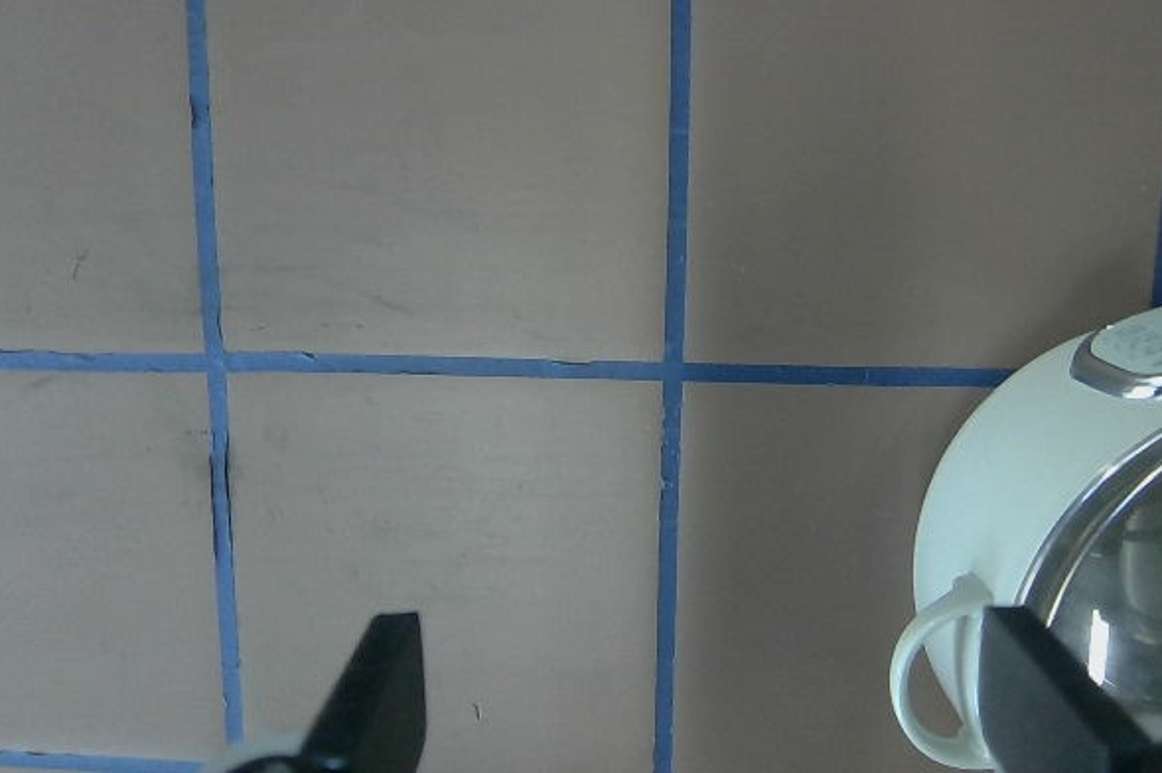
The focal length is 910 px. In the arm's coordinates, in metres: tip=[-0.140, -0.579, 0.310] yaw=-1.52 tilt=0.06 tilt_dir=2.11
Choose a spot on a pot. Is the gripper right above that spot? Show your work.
Pot: at (1011, 460)
Spot straight below the gripper: (681, 334)
Offset right in the picture: about 0.134 m
Offset up in the picture: about -0.037 m
Picture right, in the arm's axes = (cos(yaw), sin(yaw)) = (cos(-1.52), sin(-1.52)) = (0.051, -0.999)
Picture up, in the arm's axes = (-sin(yaw), cos(yaw)) = (0.999, 0.051)
Move = offset right * picture right + offset up * picture up = 0.134 * (0.051, -0.999) + (-0.037) * (0.999, 0.051) = (-0.030, -0.136) m
Target = tip + move = (-0.140, -0.579) + (-0.030, -0.136) = (-0.170, -0.715) m
Length of the move = sqrt((-0.030)^2 + (-0.136)^2) = 0.139 m
Lined up (within 0.02 m)? 0.139 >= 0.02, so no
